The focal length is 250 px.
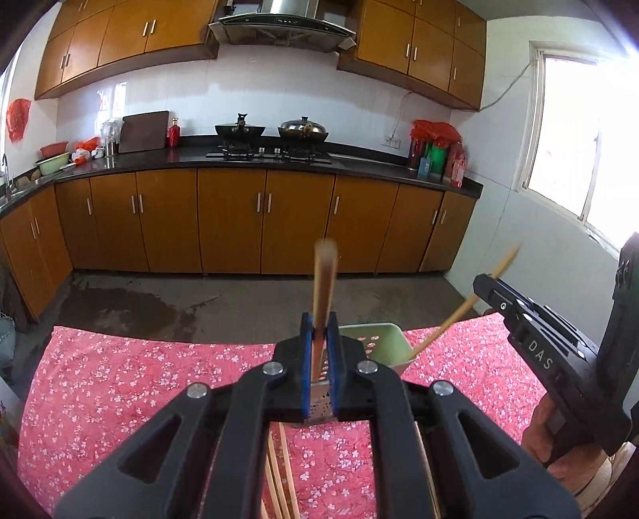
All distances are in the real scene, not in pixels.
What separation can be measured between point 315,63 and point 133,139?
146.4 centimetres

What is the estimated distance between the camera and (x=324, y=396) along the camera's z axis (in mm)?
232

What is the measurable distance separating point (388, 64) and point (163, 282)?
205.2 cm

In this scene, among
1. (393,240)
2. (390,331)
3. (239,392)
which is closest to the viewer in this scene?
(239,392)

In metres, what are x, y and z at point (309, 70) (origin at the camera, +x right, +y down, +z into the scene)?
(-0.062, -1.391, 1.400)

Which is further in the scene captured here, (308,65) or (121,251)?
(308,65)

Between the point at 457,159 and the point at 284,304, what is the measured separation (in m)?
1.646

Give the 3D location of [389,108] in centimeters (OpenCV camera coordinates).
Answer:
(57.6, -123.7, 165.8)

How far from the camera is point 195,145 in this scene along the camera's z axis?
1.484m

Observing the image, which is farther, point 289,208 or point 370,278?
point 370,278

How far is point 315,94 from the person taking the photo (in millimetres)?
1514

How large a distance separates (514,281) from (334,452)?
1.680 m

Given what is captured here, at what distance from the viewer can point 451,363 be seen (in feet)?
1.359

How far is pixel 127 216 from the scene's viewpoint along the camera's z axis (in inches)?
44.12

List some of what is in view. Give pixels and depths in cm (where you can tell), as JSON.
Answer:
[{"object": "window", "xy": [575, 135]}, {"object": "red floral cloth", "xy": [120, 379]}, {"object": "bare concrete floor", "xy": [239, 295], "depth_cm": 143.6}, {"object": "pale green perforated utensil holder", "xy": [379, 343], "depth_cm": 28.9}, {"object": "wooden chopstick", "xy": [324, 279]}]

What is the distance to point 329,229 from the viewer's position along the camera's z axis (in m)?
1.482

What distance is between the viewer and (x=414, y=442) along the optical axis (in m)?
0.045

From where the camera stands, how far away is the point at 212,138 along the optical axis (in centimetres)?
149.8
